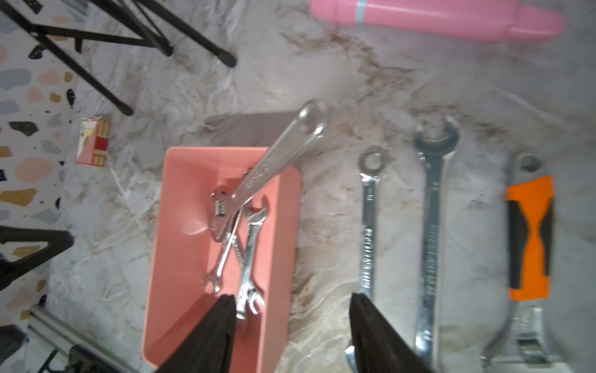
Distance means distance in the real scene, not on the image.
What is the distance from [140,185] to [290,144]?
368 mm

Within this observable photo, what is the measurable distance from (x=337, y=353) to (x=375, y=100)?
275 mm

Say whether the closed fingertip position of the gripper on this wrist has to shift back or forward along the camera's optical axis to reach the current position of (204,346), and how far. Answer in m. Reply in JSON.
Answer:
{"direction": "back", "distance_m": 0.030}

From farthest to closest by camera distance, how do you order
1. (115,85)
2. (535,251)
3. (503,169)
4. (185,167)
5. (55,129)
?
1. (55,129)
2. (115,85)
3. (185,167)
4. (503,169)
5. (535,251)

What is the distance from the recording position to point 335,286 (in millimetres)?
246

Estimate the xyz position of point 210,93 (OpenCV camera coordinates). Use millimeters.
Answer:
(-136, -141, 344)

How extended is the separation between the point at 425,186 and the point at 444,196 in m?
0.019

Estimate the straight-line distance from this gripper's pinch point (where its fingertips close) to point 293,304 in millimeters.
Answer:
190

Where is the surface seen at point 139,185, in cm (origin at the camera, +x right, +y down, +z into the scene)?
(-29.4, -0.1, 39.7)

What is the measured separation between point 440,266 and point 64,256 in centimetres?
72.6

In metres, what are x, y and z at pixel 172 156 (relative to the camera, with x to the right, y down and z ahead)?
(-0.146, -0.033, 0.252)

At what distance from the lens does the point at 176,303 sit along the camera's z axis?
27.5 cm

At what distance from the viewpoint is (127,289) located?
0.385 meters

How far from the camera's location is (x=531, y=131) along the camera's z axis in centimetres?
19.1

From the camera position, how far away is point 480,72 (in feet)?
0.683

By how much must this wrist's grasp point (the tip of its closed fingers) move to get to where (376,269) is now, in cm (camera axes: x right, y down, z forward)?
(9.1, 3.6, 13.5)

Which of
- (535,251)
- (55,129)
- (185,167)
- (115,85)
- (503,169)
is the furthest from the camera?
(55,129)

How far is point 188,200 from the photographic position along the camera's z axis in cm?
27.8

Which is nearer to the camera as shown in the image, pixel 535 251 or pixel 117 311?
pixel 535 251

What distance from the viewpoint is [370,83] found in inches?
9.77

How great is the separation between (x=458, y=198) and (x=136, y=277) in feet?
1.643

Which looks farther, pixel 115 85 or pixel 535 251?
pixel 115 85

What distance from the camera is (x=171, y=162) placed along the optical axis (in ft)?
0.825

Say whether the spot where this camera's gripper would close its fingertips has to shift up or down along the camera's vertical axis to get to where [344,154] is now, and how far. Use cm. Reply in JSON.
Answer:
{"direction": "up", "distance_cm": 8.6}

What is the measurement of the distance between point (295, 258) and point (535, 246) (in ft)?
0.739

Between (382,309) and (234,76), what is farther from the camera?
(234,76)

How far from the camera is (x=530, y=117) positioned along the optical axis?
0.629ft
